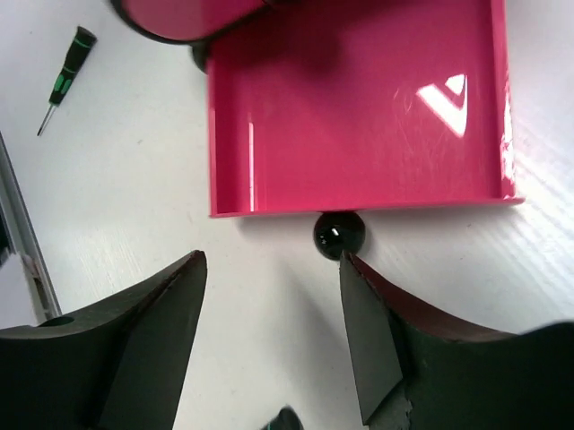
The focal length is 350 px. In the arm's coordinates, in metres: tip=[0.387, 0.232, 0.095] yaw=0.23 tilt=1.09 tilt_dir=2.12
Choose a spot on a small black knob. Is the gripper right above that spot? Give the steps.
Small black knob: at (339, 232)
Where the gripper would land: (329, 260)
Offset right in the picture ≈ 0.007 m
Offset up in the picture ≈ 0.016 m
Picture right, in the arm's axes = (cos(yaw), sin(yaw)) = (cos(0.23), sin(0.23)) = (0.974, 0.228)
Picture up, in the arm's axes = (-sin(yaw), cos(yaw)) = (-0.228, 0.974)
Move = offset right × picture right + offset up × picture up = 0.007 × (0.974, 0.228) + 0.016 × (-0.228, 0.974) = (0.003, 0.017) m
Target = tip + move = (0.387, 0.232) + (0.003, 0.017) = (0.390, 0.249) m
Distance to move = √(0.003² + 0.017²) = 0.017 m
Lined up (within 0.02 m)? 0.017 < 0.02, so yes
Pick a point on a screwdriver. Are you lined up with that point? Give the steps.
Screwdriver: at (82, 42)
Where the gripper would land: (329, 260)
Offset right in the picture ≈ -0.297 m
Offset up in the picture ≈ 0.236 m
Picture right, in the arm's axes = (cos(yaw), sin(yaw)) = (cos(0.23), sin(0.23)) = (0.974, 0.228)
Picture up, in the arm's axes = (-sin(yaw), cos(yaw)) = (-0.228, 0.974)
Move = offset right × picture right + offset up × picture up = -0.297 × (0.974, 0.228) + 0.236 × (-0.228, 0.974) = (-0.343, 0.162) m
Target = tip + move = (0.387, 0.232) + (-0.343, 0.162) = (0.044, 0.394) m
Distance to move = √((-0.343)² + 0.162²) = 0.379 m
Lined up (within 0.02 m)? 0.379 ≥ 0.02, so no
